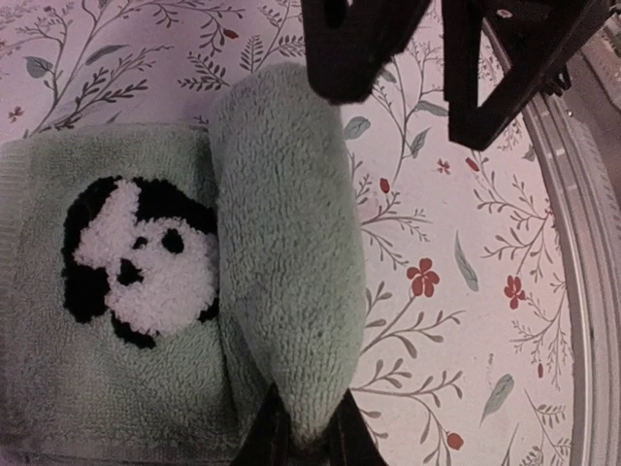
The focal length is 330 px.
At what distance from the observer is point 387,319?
0.432 ft

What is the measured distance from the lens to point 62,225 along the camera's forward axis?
9.5cm

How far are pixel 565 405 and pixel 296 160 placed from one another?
0.205 metres

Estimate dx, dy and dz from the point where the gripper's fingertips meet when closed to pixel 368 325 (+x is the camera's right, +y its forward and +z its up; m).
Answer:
(0.024, 0.035, 0.012)

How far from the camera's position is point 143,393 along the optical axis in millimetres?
85

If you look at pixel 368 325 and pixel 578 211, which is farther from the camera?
pixel 578 211

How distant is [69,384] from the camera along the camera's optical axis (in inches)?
3.10

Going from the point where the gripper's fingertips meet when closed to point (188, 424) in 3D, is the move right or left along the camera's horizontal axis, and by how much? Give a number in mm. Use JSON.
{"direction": "left", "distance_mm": 38}

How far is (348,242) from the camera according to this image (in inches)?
3.67

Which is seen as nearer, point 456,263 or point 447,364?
point 447,364

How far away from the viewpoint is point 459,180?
17.5 centimetres

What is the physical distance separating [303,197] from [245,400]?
65mm

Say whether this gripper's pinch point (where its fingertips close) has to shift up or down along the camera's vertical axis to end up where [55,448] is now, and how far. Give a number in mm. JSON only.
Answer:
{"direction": "down", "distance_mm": 20}

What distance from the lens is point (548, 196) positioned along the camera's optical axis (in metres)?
0.197

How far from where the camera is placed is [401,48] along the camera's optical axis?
5.7 centimetres

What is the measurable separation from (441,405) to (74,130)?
193mm

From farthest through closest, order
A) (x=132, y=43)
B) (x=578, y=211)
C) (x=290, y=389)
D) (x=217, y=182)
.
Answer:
(x=578, y=211)
(x=132, y=43)
(x=217, y=182)
(x=290, y=389)

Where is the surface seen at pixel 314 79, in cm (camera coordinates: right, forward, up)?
(0.2, 6.8, 3.3)

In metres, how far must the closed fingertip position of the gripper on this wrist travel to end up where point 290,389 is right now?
0.021

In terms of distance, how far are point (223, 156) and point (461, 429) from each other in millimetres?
151

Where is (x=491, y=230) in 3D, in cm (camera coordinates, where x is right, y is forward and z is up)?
(10.3, 16.7, -0.1)

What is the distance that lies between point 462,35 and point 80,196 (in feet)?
0.494

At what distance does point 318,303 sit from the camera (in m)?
0.084

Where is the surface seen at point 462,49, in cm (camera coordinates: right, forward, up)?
(5.6, 9.9, 6.5)

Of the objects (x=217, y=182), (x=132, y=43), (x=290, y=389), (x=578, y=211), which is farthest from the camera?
(x=578, y=211)

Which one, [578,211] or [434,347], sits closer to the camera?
[434,347]

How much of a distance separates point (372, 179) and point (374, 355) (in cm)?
8.2
